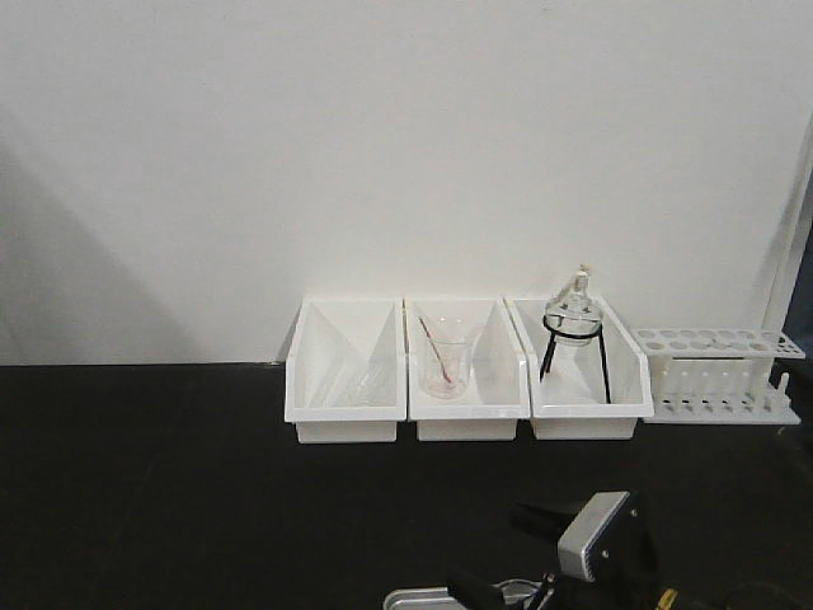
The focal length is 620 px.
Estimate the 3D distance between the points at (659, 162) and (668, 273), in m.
0.178
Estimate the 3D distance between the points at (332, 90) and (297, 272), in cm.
27.1
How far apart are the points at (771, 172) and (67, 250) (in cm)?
104.5
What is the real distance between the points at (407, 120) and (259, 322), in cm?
38.4
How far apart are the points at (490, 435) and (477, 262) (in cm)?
27.0
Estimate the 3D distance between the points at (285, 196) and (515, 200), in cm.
33.4
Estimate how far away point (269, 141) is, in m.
0.874
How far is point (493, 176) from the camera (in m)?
0.901
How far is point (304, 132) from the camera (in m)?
0.869
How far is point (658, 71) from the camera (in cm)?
85.6
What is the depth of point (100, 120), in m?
0.856
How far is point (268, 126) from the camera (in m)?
0.866
